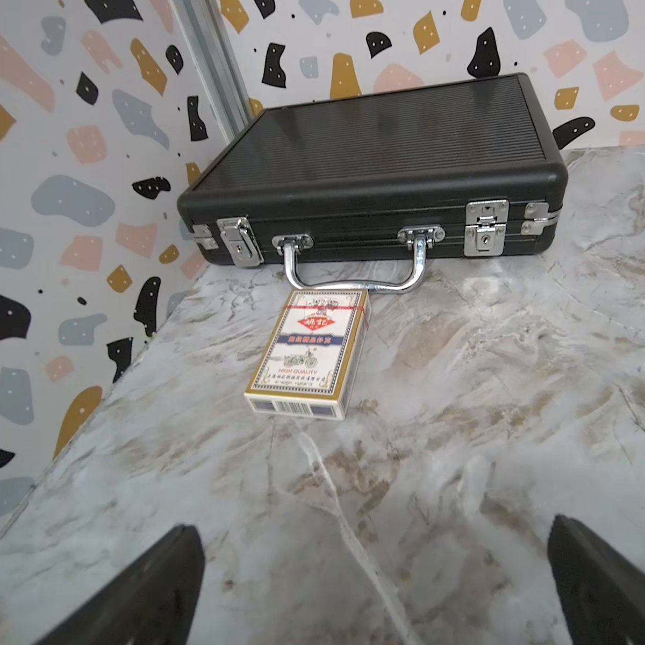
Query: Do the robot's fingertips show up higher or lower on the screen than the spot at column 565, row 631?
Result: Higher.
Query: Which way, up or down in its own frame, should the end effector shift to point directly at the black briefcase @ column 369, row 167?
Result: up
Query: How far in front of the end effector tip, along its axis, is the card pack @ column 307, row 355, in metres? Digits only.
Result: 0.132
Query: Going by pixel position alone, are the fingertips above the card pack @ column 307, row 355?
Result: Nope.
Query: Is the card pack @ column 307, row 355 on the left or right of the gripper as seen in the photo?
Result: left
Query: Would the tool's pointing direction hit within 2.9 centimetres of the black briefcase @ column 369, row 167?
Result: Nope.
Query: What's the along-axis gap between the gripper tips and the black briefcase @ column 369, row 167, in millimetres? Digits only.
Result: 243
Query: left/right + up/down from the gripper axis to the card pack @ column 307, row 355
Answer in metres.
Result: 0.043 to the left and 0.023 down
